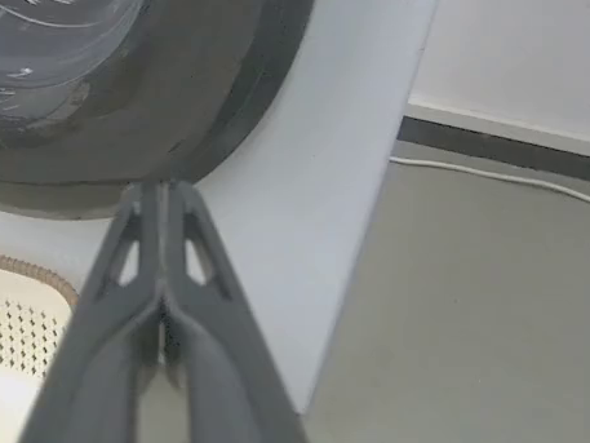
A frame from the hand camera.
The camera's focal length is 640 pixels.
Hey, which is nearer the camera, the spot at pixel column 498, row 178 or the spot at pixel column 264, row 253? the spot at pixel column 264, row 253
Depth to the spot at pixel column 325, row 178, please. about 44.5cm
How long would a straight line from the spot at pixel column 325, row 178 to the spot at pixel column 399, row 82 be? about 8.7cm
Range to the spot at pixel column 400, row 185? about 96.9cm
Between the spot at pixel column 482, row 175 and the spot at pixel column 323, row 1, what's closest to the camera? the spot at pixel column 323, row 1
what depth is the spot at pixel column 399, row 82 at about 38.8cm
